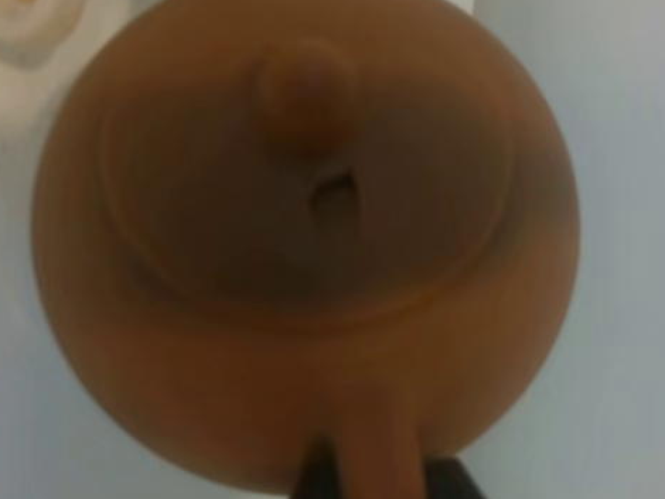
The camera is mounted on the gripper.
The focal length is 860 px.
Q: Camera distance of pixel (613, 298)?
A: 33.4 cm
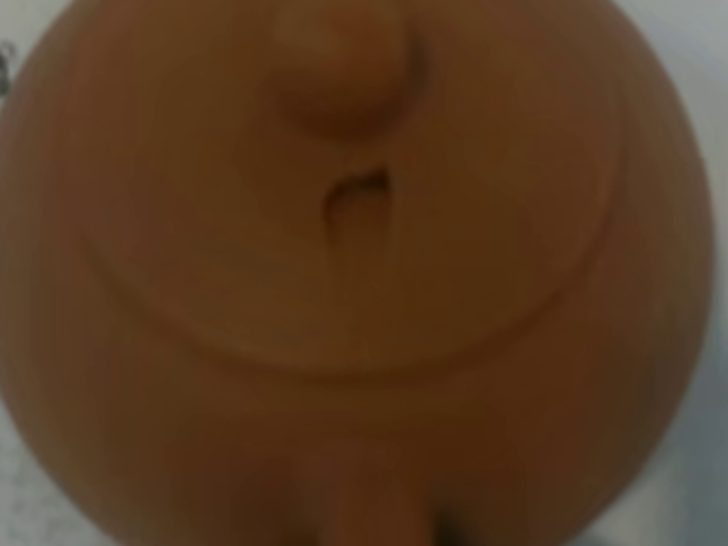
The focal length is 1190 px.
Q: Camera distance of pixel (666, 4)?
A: 20.6 cm
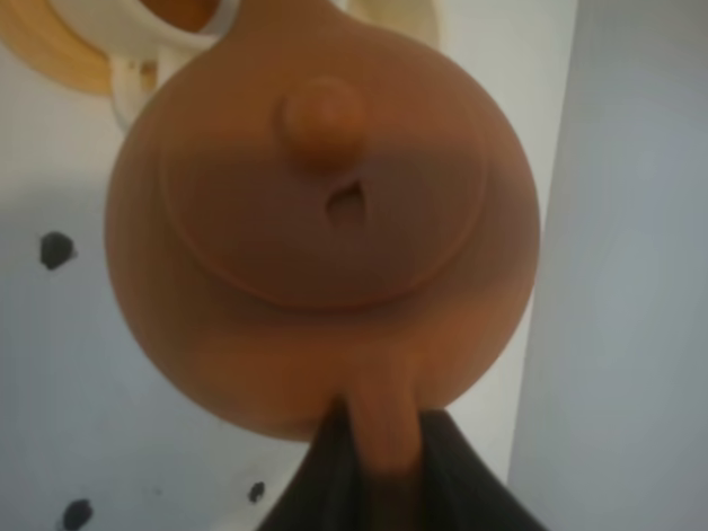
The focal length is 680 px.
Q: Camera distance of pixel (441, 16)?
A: 23.7 cm
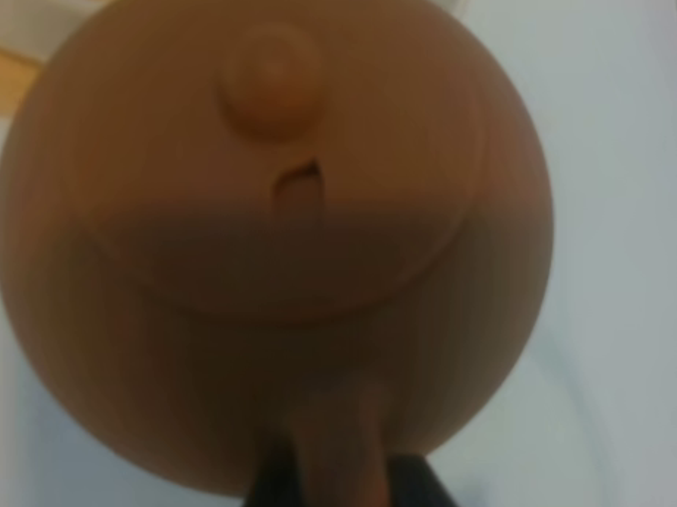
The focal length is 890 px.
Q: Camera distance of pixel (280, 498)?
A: 10.1 cm
